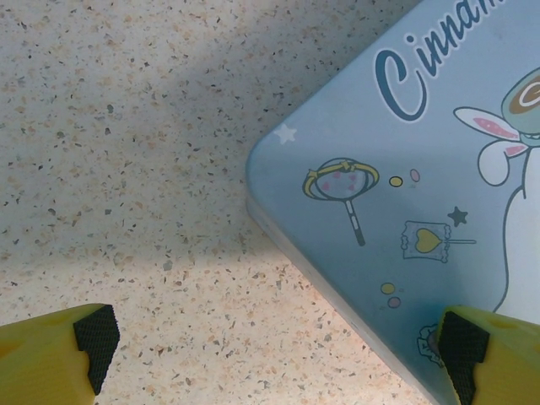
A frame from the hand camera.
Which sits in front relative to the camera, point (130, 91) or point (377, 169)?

Point (377, 169).

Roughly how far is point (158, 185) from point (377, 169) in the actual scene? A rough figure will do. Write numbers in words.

Eleven centimetres.

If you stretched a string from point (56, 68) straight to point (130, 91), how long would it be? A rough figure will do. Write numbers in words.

Four centimetres.

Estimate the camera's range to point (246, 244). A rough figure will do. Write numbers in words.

Sixteen centimetres.

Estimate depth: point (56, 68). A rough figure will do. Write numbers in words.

Sixteen centimetres.

